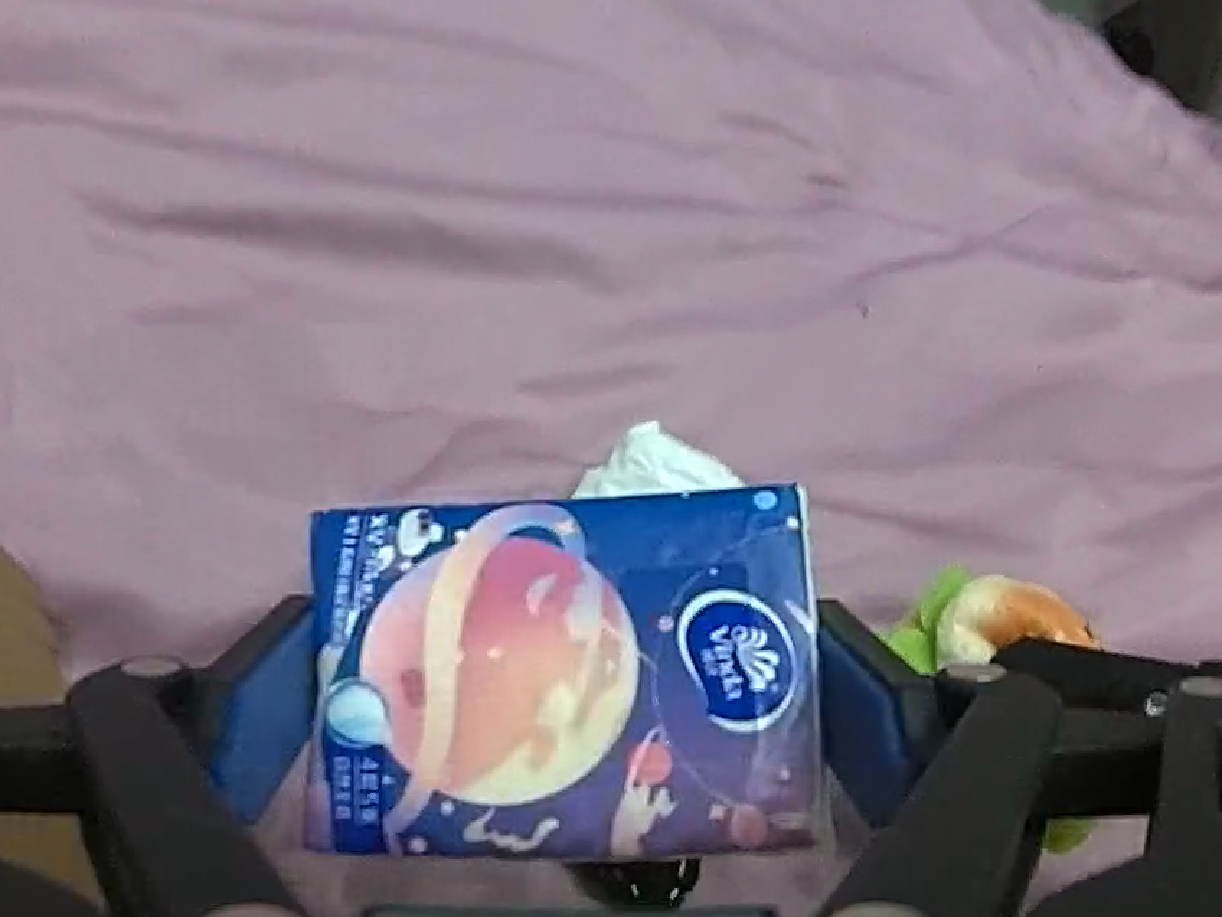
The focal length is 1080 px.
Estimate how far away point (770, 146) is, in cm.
37.1
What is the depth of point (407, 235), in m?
0.31
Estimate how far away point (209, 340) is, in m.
0.27
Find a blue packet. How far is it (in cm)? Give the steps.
Position in the image: (591, 675)
Endpoints: (318, 689), (816, 667)
Size in pixels = sqrt((816 - 318)^2 + (689 - 667)^2) = 498 px
Physical size: about 6.2 cm
Distance from the camera = focal length * physical size / size in pixels = 1080 * 6.2 / 498 = 13.4 cm
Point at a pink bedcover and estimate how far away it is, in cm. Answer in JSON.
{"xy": [399, 108], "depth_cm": 33.0}
